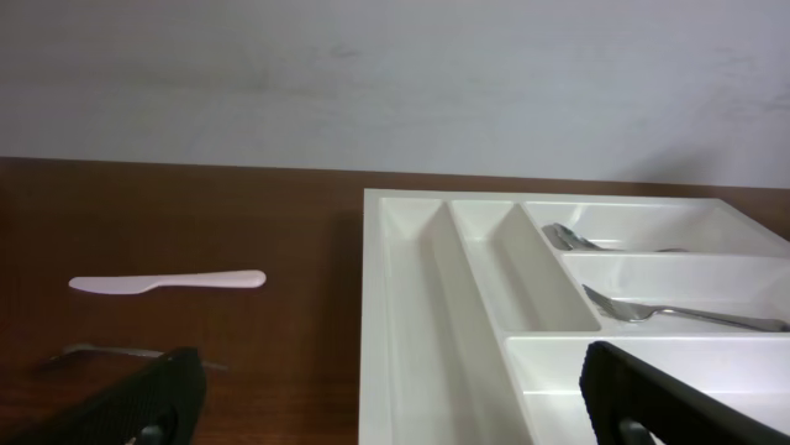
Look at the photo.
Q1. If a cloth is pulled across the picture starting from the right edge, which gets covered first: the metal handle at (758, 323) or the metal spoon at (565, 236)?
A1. the metal handle

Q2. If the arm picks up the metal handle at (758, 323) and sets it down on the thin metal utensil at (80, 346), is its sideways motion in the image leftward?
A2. yes

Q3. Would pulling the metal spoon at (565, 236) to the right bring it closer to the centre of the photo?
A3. no

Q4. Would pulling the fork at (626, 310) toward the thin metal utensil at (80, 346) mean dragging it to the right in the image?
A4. no

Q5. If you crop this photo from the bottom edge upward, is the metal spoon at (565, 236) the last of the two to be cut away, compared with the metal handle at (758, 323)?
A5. yes

